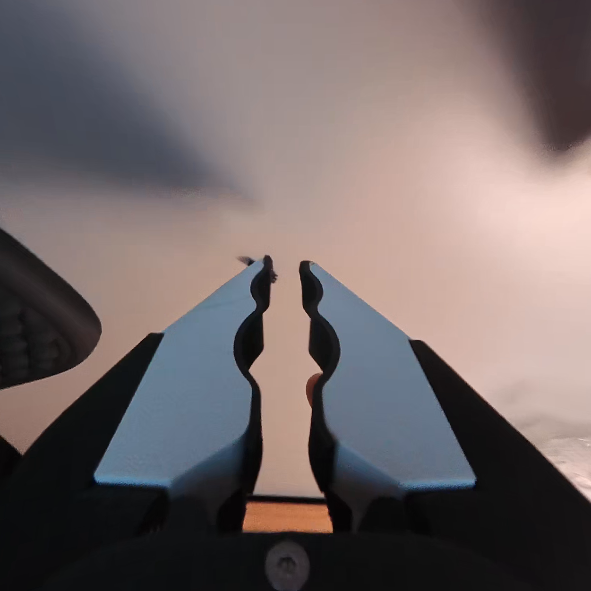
> depth from camera for the spot at (277, 247)
Reply in plain English.
Roughly 18.3 centimeters from the viewpoint.
> What's the z-distance of the spot at (578, 36) from the camera? Reply in plain English.
12.0 centimeters or so.
> the depth at the spot at (122, 28)? Reply in plain English.
Its depth is about 11.8 centimeters.
> which one is more distant the spot at (352, 332) or the spot at (85, 23)
Reply in plain English.
The spot at (85, 23) lies farther out.
